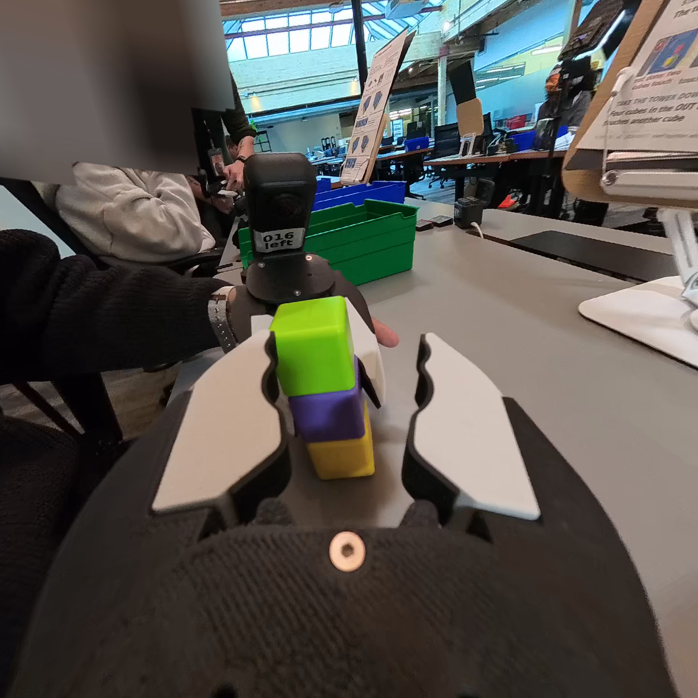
deeper object, point (677, 545) vs point (542, 60) - Point (542, 60)
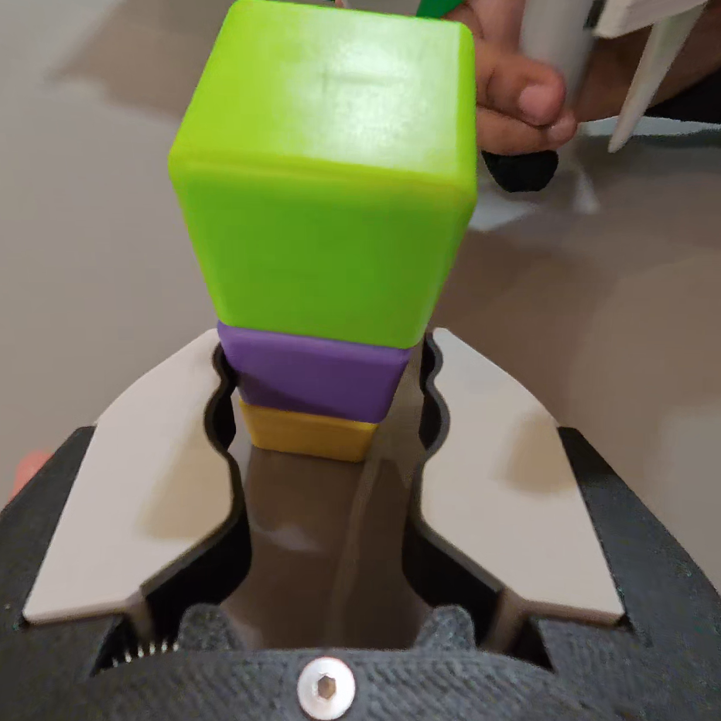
deeper object, point (513, 287) vs point (164, 627) - Point (513, 287)
